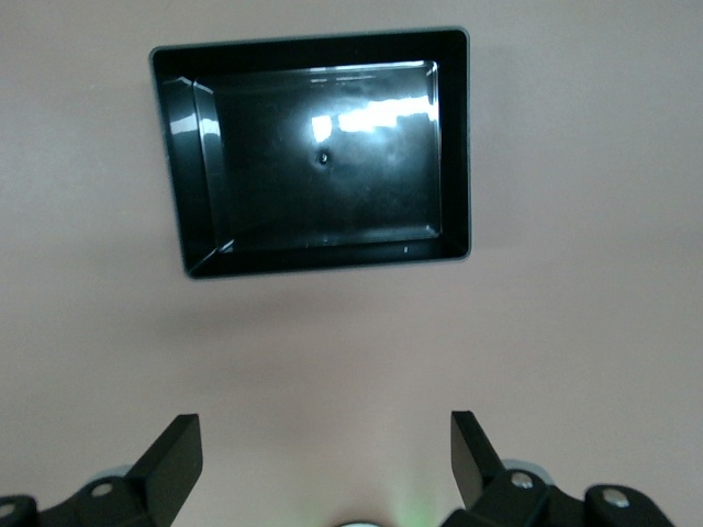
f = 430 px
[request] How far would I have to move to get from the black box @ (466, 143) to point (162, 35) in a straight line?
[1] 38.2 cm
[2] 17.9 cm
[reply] 1
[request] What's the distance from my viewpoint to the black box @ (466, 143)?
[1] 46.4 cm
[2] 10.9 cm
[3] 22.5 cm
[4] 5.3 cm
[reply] 1
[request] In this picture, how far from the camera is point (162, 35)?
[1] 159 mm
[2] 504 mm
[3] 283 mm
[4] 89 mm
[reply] 2
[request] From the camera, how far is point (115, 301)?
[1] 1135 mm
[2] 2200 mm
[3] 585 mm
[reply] 3
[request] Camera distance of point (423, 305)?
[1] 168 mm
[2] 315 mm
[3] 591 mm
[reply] 3
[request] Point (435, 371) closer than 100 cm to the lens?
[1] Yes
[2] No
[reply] 1
